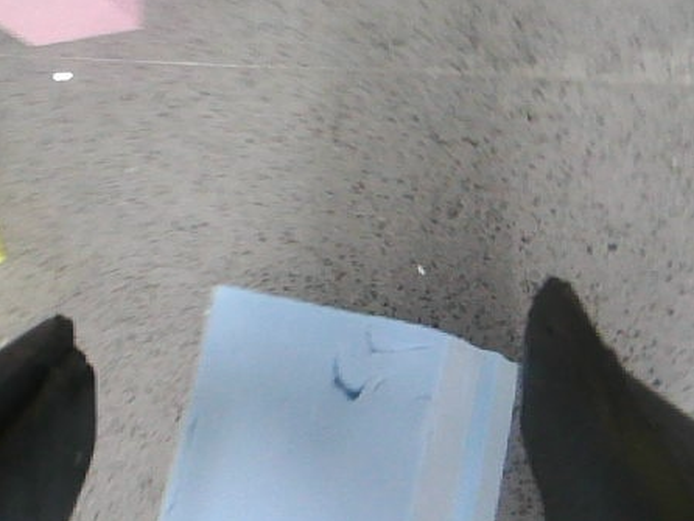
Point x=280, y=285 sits 31.1 centimetres from the camera.
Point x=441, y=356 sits 16.8 centimetres from the camera.
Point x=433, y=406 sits 16.7 centimetres from the camera.
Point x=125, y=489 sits 31.6 centimetres from the camera.
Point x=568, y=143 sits 28.4 centimetres from the camera.
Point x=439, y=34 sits 30.7 centimetres from the camera.
